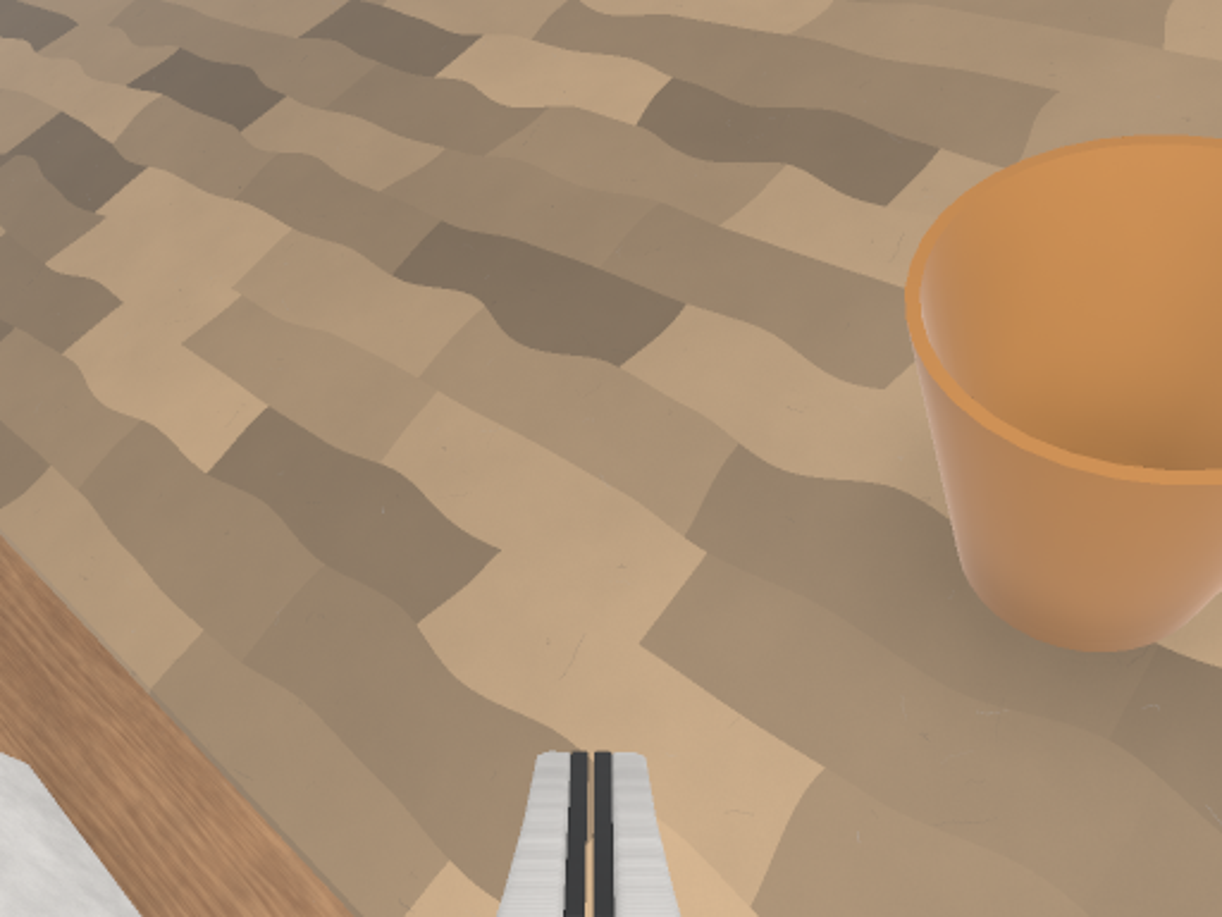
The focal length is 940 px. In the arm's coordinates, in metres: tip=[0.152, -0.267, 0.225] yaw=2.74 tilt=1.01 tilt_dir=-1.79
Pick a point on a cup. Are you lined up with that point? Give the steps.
Cup: pixel (1084, 366)
Where the gripper would land if it went straight down: below the image
Offset right in the image ≈ 0.105 m
Offset up in the image ≈ 0.125 m
Image right, in the arm's axes = (cos(yaw), sin(yaw)) = (cos(2.74), sin(2.74)) = (-0.920, 0.391)
Image up, in the arm's axes = (-sin(yaw), cos(yaw)) = (-0.391, -0.920)
Move = offset right × image right + offset up × image up = 0.105 × (-0.920, 0.391) + 0.125 × (-0.391, -0.920) = (-0.145, -0.074) m
Target = tip + move = (0.152, -0.267) + (-0.145, -0.074) = (0.007, -0.341) m
Length of the move = √((-0.145)² + (-0.074)²) = 0.163 m
Lined up (within 0.02 m)? 0.163 ≥ 0.02, so no
